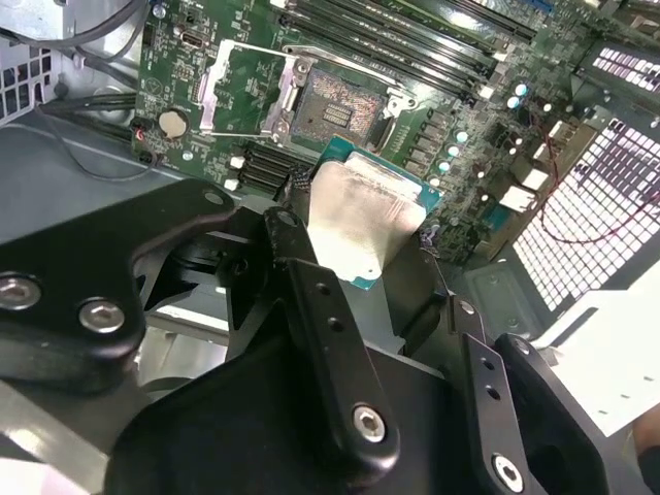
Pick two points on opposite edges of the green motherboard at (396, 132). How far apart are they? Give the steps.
True size ≈ 29.5 cm
Edges: (138, 132), (537, 132)
Size in pixels = 537 - 138 = 399 px
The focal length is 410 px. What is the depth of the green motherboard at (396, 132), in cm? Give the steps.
Depth = focal length * true size / size in pixels = 410 * 29.5 / 399 = 30.3 cm
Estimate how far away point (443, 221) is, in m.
0.355
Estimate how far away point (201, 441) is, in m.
0.056
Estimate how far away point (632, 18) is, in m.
0.204
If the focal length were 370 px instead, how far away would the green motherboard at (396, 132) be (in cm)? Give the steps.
Depth = focal length * true size / size in pixels = 370 * 29.5 / 399 = 27.4 cm
